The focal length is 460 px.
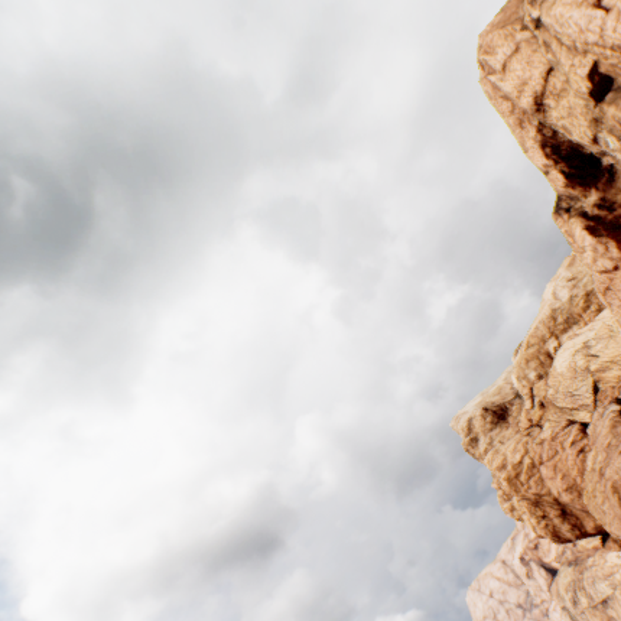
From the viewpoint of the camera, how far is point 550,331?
63.3 meters

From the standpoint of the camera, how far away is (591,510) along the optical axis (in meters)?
30.4

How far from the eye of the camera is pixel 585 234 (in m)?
17.7

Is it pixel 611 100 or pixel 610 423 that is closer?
pixel 611 100

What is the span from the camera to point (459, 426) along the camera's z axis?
75139 mm

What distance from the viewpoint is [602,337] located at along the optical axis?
56260mm

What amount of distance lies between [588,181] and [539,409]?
5301 centimetres

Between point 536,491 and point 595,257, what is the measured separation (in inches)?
1945

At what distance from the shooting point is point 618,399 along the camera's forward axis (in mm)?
24130

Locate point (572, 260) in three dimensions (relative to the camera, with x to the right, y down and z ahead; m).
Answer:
(35.20, -5.88, 64.81)

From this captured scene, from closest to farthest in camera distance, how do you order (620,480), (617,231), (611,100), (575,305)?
(611,100)
(617,231)
(620,480)
(575,305)

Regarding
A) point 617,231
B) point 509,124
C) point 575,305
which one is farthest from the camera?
point 575,305

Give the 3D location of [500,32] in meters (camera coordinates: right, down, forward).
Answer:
(6.34, -8.89, 16.53)

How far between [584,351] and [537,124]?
4896cm

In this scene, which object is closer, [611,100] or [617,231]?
[611,100]

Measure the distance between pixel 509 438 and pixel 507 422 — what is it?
402 centimetres

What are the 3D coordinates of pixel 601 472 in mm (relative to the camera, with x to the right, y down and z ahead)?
(14140, 7967, 22640)

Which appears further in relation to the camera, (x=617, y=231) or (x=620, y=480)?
(x=620, y=480)

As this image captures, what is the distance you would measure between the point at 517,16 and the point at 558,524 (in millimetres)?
59378

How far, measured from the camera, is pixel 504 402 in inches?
2821

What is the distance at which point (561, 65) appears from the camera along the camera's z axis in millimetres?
14404

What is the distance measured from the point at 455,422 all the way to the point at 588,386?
90.1ft

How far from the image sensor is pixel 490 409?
7158 centimetres
